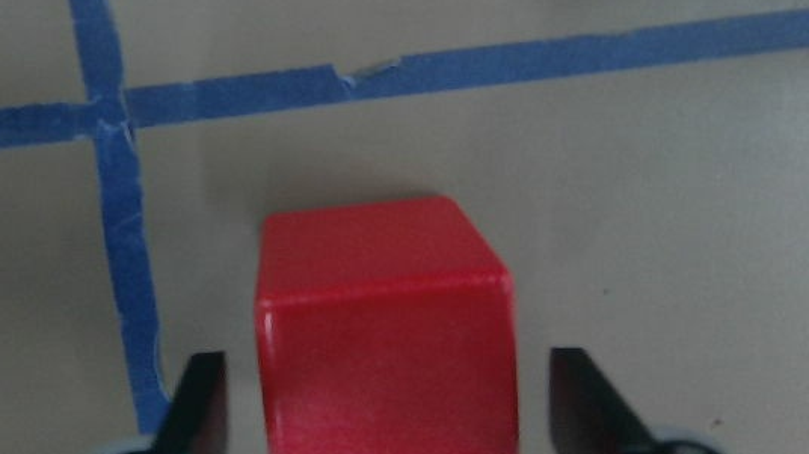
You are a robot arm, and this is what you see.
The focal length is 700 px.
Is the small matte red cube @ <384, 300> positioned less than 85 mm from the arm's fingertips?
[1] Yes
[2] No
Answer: [1]
